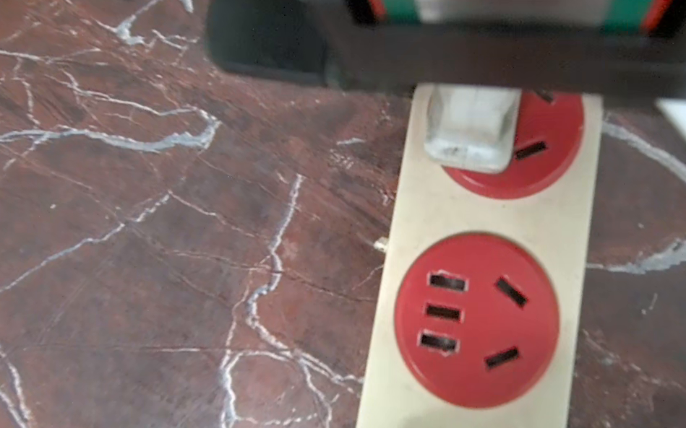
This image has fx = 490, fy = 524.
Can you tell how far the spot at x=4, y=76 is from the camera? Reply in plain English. Approximately 7.1 inches.
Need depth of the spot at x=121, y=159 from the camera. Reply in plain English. That's 6.5 inches.
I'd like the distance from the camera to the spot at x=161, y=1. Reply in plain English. Its depth is about 6.9 inches.
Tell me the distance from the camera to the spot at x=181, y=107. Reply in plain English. 6.5 inches or so.
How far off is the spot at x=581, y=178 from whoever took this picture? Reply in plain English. Its depth is about 4.2 inches.
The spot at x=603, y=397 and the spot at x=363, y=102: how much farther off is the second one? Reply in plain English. Something like 1.2 inches.
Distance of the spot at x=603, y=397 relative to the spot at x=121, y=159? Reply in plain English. Around 6.3 inches.
